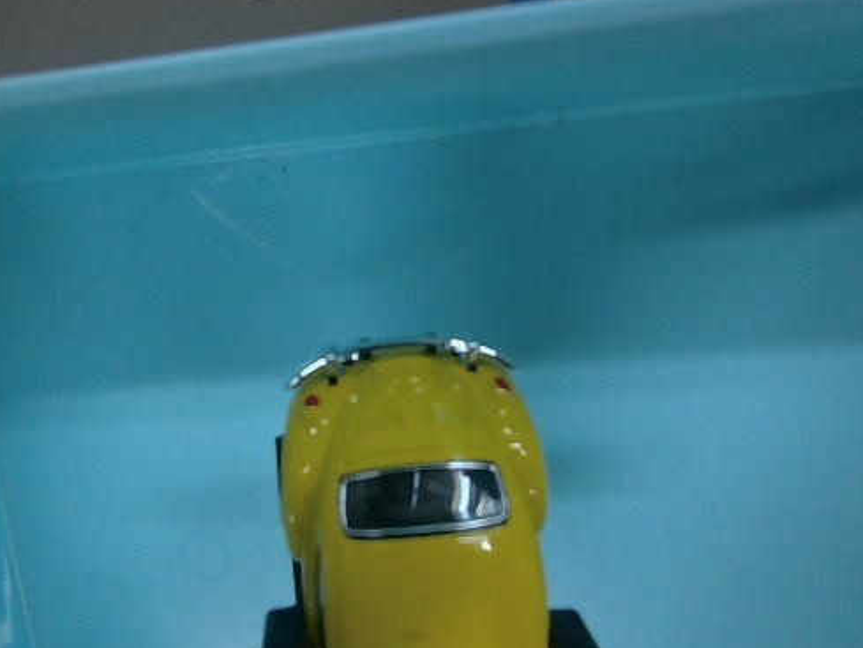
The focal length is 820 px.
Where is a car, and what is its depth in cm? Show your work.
Position in the image: (413, 458)
Opposite edges: (295, 568), (540, 559)
Apparent span = sqrt((540 - 295)^2 + (568 - 559)^2) = 245 px
Physical span ≈ 4.2 cm
Distance from the camera = focal length * physical span / apparent span = 820 * 4.2 / 245 = 14.1 cm
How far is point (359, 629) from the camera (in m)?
0.127
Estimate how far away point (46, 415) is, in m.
0.231
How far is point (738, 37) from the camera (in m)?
0.114
